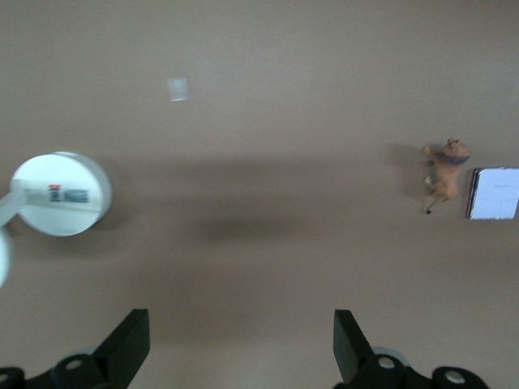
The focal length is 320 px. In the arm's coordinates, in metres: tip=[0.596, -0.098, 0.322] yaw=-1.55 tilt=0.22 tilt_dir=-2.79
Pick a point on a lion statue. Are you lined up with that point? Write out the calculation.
Lion statue: pixel (444, 169)
Going straight down, the gripper lands at: (239, 176)
Offset right in the picture ≈ 0.295 m
Offset up in the picture ≈ 0.010 m
Picture right, in the arm's axes = (cos(yaw), sin(yaw)) = (cos(-1.55), sin(-1.55)) = (0.021, -1.000)
Picture up, in the arm's axes = (-sin(yaw), cos(yaw)) = (1.000, 0.021)
Move = offset right × picture right + offset up × picture up = 0.295 × (0.021, -1.000) + 0.010 × (1.000, 0.021) = (0.016, -0.295) m
New position = tip + move = (0.596, -0.098) + (0.016, -0.295) = (0.612, -0.393) m
Length of the move = √(0.016² + (-0.295)²) = 0.295 m
Lined up (within 0.02 m)? 0.295 ≥ 0.02, so no
